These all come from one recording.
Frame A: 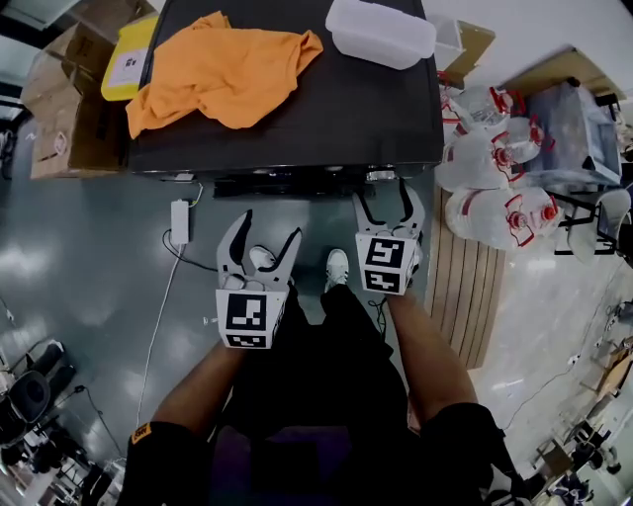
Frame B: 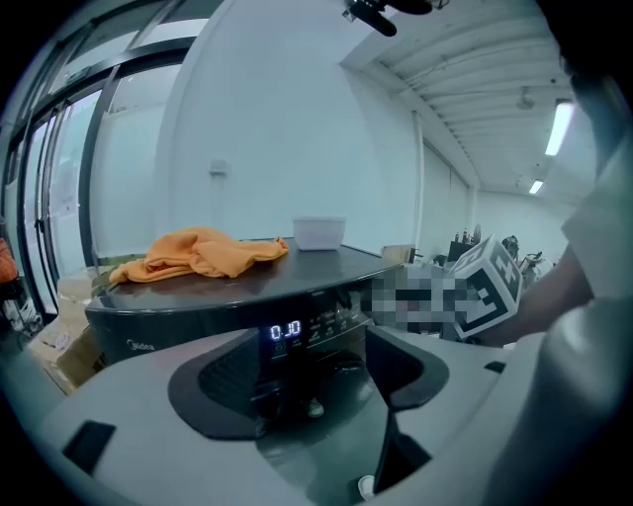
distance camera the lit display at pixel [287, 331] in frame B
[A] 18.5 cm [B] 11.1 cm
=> [A] 18.5 cm
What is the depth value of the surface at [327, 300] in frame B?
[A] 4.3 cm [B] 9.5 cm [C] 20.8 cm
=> [C] 20.8 cm
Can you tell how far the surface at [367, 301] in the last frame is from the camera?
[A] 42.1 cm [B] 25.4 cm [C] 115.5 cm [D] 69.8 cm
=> [B] 25.4 cm
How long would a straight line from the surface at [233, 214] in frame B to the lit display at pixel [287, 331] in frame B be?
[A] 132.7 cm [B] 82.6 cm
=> [B] 82.6 cm
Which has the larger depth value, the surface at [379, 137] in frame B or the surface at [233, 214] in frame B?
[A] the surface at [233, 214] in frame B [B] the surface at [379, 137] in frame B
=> [B] the surface at [379, 137] in frame B
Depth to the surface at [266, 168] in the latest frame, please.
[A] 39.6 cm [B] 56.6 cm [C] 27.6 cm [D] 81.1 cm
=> [D] 81.1 cm
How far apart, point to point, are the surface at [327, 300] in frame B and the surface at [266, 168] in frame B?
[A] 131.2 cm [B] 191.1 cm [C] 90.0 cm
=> [C] 90.0 cm
